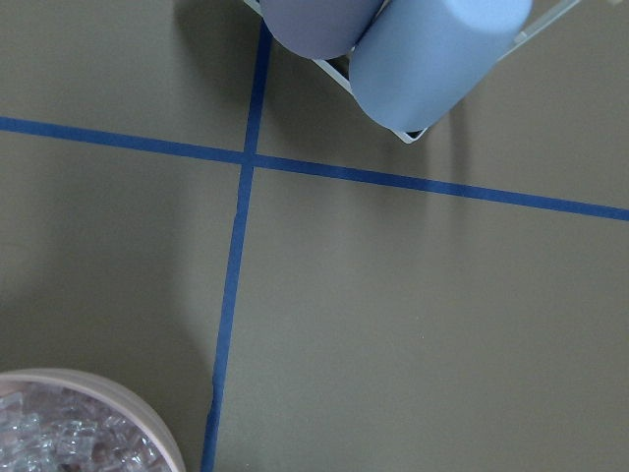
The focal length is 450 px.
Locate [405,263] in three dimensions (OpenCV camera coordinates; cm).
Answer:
(7.5, 2.4, 38.1)

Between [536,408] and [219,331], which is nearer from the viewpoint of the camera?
[219,331]

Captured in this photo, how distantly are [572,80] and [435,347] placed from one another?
26.2 centimetres

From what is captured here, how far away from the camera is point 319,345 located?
0.373m

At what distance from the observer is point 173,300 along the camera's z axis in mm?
358

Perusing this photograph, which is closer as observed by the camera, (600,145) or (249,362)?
(249,362)

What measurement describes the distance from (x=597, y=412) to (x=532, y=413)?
2.48 inches

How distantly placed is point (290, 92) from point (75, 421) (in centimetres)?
29.0

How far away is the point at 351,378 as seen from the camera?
37.7cm

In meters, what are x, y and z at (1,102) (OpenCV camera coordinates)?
(-0.237, -0.099, 0.340)

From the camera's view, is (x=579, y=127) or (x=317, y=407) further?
(x=579, y=127)

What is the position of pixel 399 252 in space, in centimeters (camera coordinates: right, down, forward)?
(7.0, 1.5, 38.0)

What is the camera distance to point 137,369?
14.00 inches

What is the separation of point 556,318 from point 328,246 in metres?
0.212

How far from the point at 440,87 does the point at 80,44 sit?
0.274 meters

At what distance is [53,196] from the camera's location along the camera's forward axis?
34.6 centimetres

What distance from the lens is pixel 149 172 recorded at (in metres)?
0.355

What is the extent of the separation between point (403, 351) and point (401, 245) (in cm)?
8.9

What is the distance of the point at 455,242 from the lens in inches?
15.19

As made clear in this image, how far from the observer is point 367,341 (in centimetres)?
37.8

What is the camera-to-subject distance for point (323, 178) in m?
0.371
